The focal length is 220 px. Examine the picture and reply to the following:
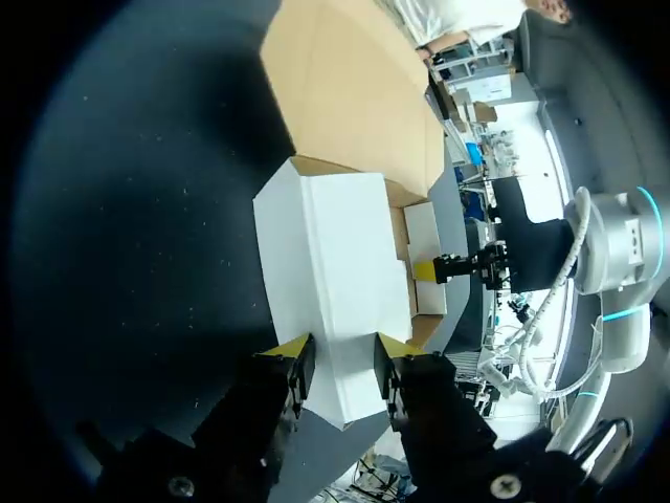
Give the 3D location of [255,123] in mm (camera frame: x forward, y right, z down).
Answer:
(117, -59, -90)

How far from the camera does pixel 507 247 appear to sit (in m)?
0.18

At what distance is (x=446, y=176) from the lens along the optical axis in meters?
0.51

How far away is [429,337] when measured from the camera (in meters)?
0.21

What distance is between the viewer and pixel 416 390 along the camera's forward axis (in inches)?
2.51

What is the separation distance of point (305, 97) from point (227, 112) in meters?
0.06

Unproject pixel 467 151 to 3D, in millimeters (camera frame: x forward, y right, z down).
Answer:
(1459, 1010, -890)

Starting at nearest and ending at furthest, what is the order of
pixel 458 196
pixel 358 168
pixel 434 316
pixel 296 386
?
pixel 296 386 → pixel 358 168 → pixel 434 316 → pixel 458 196

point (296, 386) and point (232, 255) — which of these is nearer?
point (296, 386)

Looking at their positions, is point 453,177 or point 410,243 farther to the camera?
point 453,177

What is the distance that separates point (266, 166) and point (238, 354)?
0.373 ft

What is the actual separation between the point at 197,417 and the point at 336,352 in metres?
0.09

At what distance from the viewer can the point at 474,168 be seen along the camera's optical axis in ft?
11.09

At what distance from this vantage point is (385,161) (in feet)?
0.49

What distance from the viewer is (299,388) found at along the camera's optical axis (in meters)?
0.08

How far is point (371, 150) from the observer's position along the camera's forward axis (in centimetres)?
13.1

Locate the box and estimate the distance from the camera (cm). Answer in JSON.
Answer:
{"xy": [329, 241], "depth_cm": 9.9}

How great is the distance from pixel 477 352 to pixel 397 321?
2014mm
